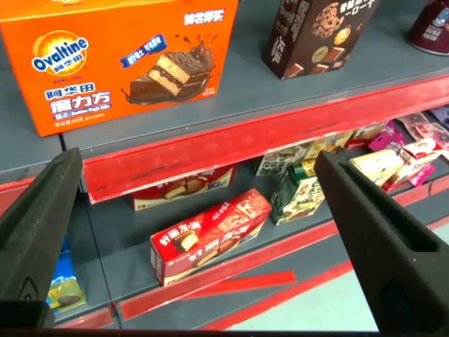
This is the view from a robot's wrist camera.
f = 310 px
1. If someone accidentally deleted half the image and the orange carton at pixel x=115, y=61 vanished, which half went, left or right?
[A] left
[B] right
A
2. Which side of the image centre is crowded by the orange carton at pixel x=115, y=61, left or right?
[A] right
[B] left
B
